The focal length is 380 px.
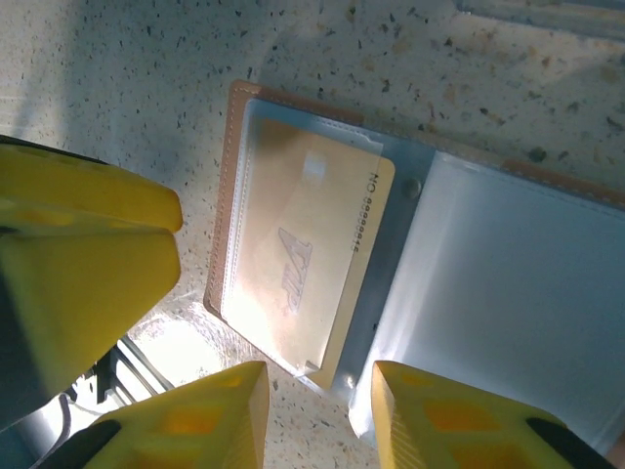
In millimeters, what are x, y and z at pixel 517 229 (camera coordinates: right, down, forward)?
(48, -2, 90)

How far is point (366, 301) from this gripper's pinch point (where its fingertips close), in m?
0.033

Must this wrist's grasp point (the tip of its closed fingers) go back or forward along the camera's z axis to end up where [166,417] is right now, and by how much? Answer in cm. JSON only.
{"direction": "back", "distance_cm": 2.5}

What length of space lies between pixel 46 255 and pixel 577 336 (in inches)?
4.45

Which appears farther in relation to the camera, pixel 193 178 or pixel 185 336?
pixel 185 336

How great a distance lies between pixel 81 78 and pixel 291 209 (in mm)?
191

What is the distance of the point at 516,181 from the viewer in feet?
0.289

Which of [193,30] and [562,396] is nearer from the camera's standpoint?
[562,396]

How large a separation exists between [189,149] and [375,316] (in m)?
0.117

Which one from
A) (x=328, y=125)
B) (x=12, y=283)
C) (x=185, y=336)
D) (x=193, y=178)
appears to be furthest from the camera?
(x=185, y=336)

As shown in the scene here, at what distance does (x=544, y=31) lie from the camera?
8.7cm

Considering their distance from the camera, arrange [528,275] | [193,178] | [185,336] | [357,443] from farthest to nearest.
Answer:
1. [185,336]
2. [193,178]
3. [357,443]
4. [528,275]

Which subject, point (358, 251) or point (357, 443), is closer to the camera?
point (358, 251)

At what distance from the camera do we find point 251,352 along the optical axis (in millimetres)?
178

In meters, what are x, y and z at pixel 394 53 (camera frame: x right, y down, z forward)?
(0.023, -0.053, 0.109)

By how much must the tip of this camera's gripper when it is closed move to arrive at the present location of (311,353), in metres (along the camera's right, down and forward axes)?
(-0.002, 0.006, 0.043)

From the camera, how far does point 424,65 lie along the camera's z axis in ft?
0.344

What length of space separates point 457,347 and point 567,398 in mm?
27

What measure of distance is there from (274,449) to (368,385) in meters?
0.086

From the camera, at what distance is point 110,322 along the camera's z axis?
84 millimetres

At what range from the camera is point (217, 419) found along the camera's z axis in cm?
6.5

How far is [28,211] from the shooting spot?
0.276 feet

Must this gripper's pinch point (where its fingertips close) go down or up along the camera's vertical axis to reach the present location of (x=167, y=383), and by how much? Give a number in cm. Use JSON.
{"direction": "down", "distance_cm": 5.7}

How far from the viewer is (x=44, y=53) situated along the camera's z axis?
25.8 centimetres

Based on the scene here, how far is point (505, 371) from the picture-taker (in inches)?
3.84

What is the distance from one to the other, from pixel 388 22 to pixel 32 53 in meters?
0.282

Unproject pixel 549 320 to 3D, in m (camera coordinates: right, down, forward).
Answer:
(0.055, 0.019, 0.089)
